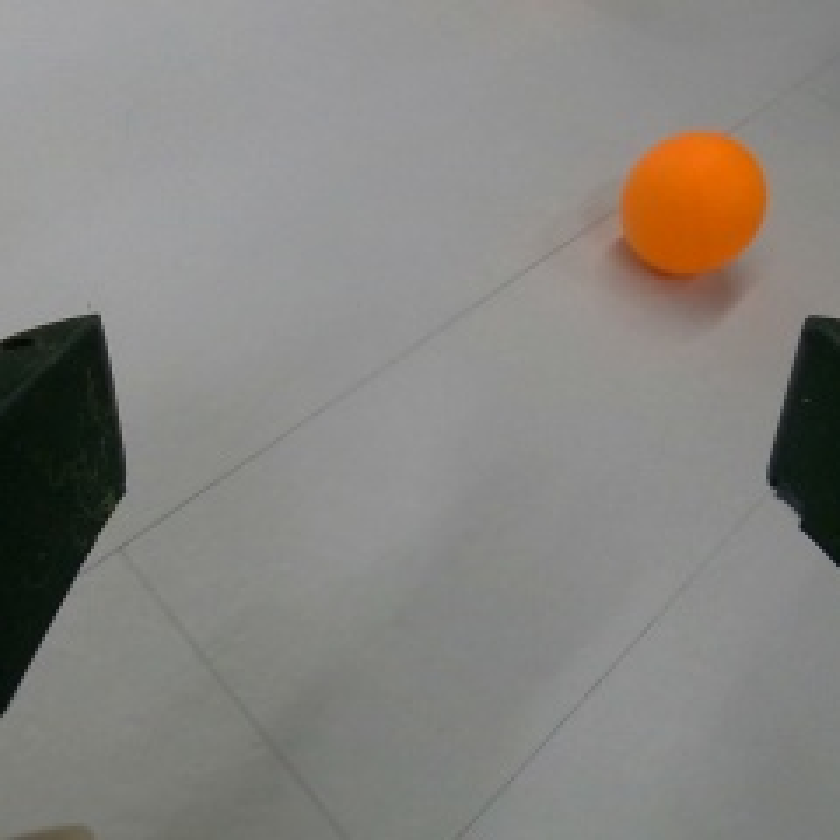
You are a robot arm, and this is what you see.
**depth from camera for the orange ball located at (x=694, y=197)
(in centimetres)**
20.5 cm

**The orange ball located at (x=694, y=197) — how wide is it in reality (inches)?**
1.5 in

